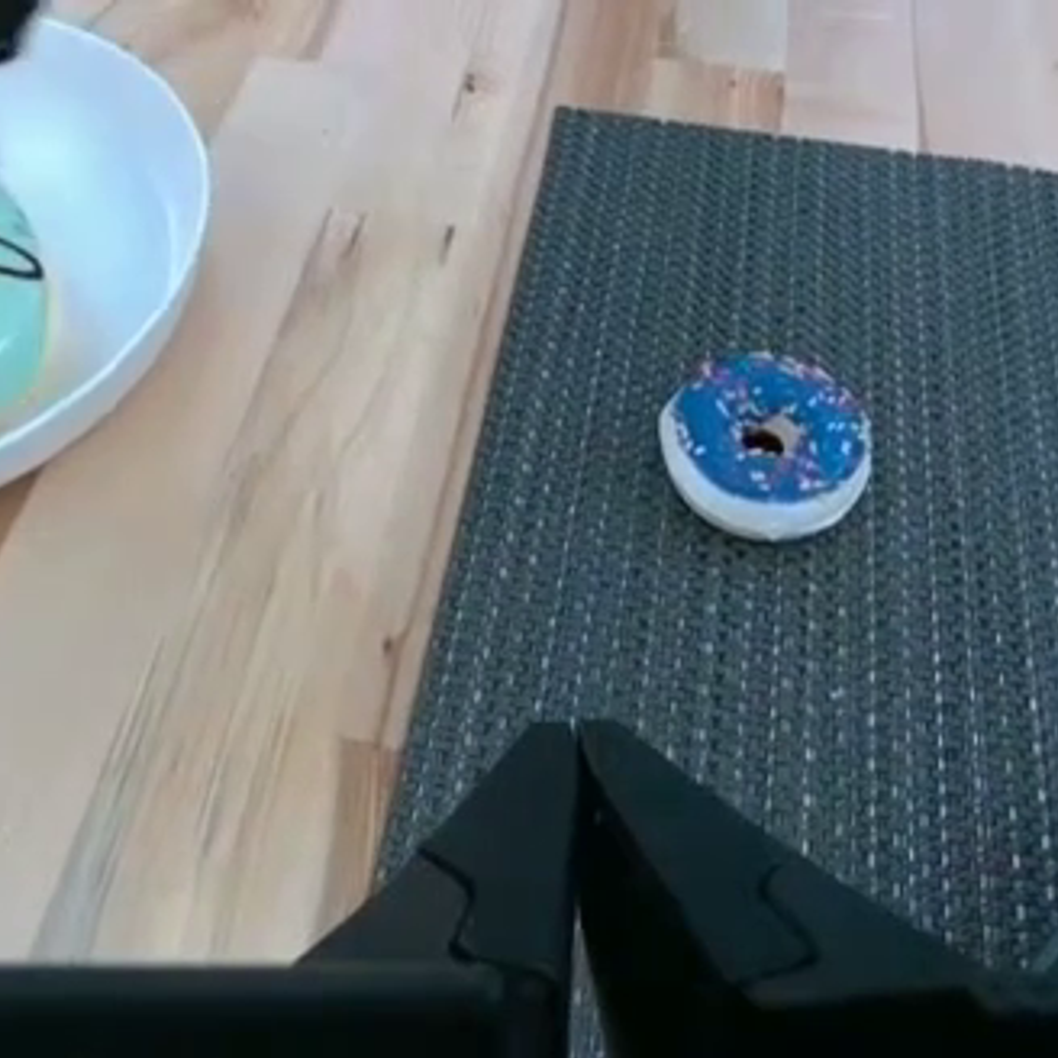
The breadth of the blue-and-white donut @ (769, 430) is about five centimetres.
